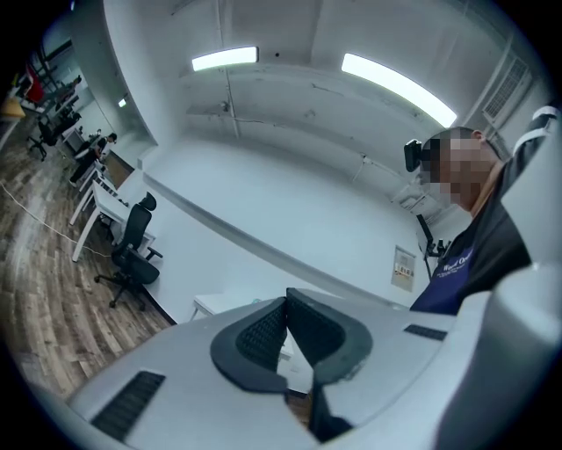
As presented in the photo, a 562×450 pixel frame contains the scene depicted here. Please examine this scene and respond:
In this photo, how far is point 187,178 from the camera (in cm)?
175.1

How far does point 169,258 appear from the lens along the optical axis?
1377 mm

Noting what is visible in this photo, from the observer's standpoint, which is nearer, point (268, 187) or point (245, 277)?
point (245, 277)

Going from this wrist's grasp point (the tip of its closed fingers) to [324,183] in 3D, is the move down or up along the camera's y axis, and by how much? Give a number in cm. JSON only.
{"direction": "up", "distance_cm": 65.2}

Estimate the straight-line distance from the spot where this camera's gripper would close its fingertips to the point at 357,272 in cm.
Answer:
153.9

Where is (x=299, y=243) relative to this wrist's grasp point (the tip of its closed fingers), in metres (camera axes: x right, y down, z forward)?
(0.167, 0.157, 1.322)

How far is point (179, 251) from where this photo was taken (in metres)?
1.43

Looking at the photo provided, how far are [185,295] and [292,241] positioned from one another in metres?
1.41

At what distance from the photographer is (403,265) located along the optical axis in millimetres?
1381

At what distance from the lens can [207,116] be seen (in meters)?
2.06

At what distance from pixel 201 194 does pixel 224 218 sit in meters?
0.56

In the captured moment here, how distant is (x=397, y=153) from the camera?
1.41 meters

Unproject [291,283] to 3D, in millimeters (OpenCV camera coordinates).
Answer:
(89, 660, 1389)

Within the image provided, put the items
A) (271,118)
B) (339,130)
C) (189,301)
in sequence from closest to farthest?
(189,301)
(339,130)
(271,118)

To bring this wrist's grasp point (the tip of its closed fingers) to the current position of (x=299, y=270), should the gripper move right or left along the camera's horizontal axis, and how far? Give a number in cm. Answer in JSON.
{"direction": "right", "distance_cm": 16.5}

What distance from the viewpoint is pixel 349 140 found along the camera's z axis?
5.527 feet

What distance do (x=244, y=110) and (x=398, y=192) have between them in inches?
116.58

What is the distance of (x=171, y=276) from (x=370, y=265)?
240.6cm

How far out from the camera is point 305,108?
5.222ft

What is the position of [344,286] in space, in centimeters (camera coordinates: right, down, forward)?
(71.6, 73.5, 140.0)

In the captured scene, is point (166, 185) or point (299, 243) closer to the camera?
point (299, 243)

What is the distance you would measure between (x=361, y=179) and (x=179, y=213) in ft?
9.46

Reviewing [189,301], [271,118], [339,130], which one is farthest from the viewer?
[271,118]

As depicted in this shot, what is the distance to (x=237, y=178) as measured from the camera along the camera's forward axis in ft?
5.85

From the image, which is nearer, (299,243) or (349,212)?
(299,243)

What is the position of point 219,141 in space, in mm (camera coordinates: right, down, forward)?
(-1259, -1634, 2215)

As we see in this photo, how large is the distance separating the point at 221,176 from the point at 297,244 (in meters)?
1.47
